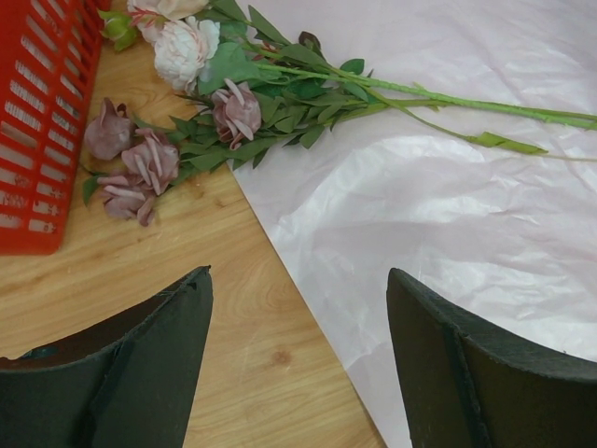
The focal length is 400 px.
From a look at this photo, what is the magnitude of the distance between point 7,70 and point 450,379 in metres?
0.306

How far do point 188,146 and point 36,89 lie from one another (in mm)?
111

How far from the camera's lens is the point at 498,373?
65 millimetres

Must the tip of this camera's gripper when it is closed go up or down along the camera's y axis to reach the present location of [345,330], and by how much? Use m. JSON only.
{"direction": "down", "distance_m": 0.069}

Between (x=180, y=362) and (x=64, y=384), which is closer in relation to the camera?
(x=64, y=384)

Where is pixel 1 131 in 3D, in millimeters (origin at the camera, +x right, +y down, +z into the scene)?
(-190, -59, 258)

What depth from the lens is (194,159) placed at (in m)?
0.317

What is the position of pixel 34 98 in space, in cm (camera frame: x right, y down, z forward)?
(-18.9, -9.0, 28.8)

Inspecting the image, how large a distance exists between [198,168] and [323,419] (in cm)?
22.7

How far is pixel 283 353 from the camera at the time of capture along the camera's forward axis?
1.083 feet

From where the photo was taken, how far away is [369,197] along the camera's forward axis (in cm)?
35.2

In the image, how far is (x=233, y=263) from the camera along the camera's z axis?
0.345 meters

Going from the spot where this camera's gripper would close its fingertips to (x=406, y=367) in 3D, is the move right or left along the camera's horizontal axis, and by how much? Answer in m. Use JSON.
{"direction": "right", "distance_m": 0.032}

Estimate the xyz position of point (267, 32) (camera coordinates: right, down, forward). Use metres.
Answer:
(-0.026, -0.156, 0.328)

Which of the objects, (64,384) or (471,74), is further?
(471,74)

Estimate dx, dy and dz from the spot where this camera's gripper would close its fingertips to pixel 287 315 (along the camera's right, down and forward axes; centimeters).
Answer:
(-0.9, 5.7, 18.7)

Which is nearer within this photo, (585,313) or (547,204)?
(585,313)

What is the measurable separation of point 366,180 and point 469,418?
0.950 ft

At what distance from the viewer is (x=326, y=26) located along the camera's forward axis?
1.261 feet

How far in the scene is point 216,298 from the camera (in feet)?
1.116

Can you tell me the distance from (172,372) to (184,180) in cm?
27.9

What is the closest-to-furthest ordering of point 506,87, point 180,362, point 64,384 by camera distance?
point 64,384 → point 180,362 → point 506,87

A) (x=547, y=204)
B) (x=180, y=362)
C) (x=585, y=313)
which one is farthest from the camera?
(x=547, y=204)

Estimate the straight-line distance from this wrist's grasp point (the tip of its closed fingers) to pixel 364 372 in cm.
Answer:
21.0

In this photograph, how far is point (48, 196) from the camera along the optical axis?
0.316 m

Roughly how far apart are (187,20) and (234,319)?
0.245 meters

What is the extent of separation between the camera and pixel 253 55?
13.40 inches
